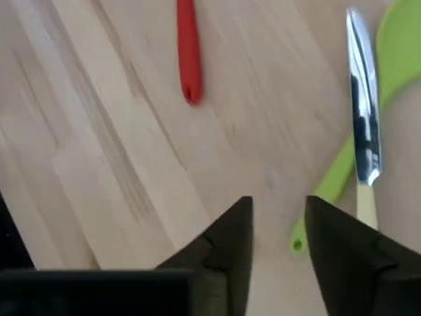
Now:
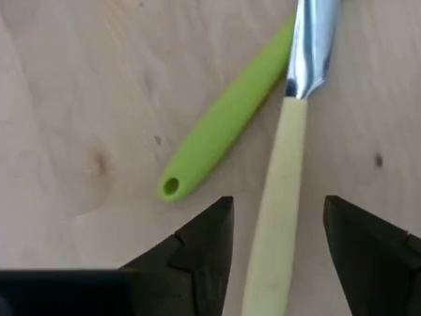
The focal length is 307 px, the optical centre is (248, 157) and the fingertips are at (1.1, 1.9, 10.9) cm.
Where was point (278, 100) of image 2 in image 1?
[354, 186]
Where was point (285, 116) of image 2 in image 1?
[359, 197]
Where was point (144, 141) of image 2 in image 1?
[276, 219]
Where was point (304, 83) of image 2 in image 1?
[368, 174]
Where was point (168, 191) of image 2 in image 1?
[296, 248]
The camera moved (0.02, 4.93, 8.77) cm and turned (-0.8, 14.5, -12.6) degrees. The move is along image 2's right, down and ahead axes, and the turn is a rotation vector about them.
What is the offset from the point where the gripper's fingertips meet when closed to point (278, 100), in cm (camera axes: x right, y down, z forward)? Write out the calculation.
In image 1: (354, 186)
Lens distortion: small
Without the rotation = (354, 186) rotated by (0.8, -14.5, 12.6) degrees = (265, 193)
Parallax in y = 193 - 100 = 93 px
Pixels from centre = 193 - 157 = 36 px
Depth = (focal length * move down - pixels from centre * move ahead) / parallax = (307 * 4.93 - 36 * 8.77) / 93 = (1513.51 - 315.72) / 93 = 1197.79 / 93 = 12.9 cm
Right of the camera = (x - centre x) * depth / focal length = (278 - 248) * 12.9 / 307 = 1.3 cm
Down from the camera = (y - centre y) * depth / focal length = (100 - 157) * 12.9 / 307 = -2.4 cm
From the fingertips = (right, down, depth) - fingertips = (1.3, -2.4, 12.9) - (1.1, 1.9, 10.9) = (0.2, -4.3, 2.0) cm
Would closing now pinch that exact spot? no
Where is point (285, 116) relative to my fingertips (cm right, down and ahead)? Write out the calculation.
In image 1: (359, 197)
Lens distortion: small
Without the rotation = (359, 197) rotated by (0.8, -14.5, 12.6) degrees = (267, 204)
Parallax in y = 204 - 116 = 88 px
Pixels from centre = 204 - 157 = 47 px
Depth = (focal length * move down - pixels from centre * move ahead) / parallax = (307 * 4.93 - 47 * 8.77) / 88 = (1513.51 - 412.19) / 88 = 1101.32 / 88 = 12.5 cm
Right of the camera = (x - centre x) * depth / focal length = (285 - 248) * 12.5 / 307 = 1.5 cm
Down from the camera = (y - centre y) * depth / focal length = (116 - 157) * 12.5 / 307 = -1.7 cm
From the fingertips = (right, down, depth) - fingertips = (1.5, -1.7, 12.5) - (1.1, 1.9, 10.9) = (0.4, -3.6, 1.6) cm
Would closing now pinch that exact spot? no
